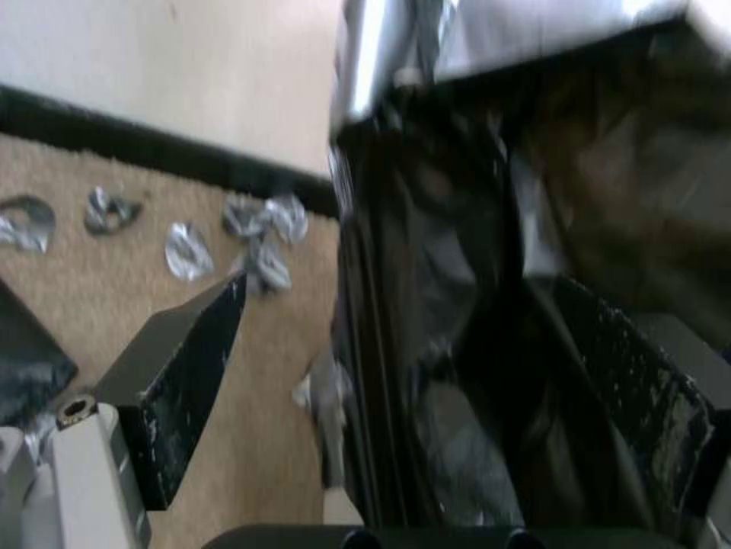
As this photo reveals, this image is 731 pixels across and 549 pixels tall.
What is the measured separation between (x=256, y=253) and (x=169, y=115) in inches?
6.14

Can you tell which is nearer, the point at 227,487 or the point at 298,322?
the point at 227,487

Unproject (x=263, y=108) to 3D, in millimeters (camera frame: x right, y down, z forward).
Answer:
(-120, -146, 432)

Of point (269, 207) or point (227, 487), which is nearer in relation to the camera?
point (227, 487)

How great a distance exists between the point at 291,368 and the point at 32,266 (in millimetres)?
275

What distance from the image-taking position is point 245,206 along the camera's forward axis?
1.623 ft

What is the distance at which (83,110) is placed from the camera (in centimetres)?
42.3

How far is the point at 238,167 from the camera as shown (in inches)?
18.93

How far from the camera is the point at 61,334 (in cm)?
35.6

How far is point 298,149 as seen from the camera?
0.47 meters

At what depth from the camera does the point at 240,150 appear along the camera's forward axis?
0.47 metres

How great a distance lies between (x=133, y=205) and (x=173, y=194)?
0.151 ft

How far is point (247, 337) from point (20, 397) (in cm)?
19.2

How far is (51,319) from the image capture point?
360 mm

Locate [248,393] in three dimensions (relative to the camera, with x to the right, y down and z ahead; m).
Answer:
(-0.123, 0.092, 0.391)

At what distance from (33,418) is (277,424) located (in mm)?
203

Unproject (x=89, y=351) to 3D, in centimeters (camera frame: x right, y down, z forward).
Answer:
(-26.6, 5.4, 35.6)

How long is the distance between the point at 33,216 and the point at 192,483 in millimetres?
283

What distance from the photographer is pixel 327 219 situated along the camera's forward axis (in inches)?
20.88

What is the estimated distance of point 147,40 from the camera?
0.38 metres
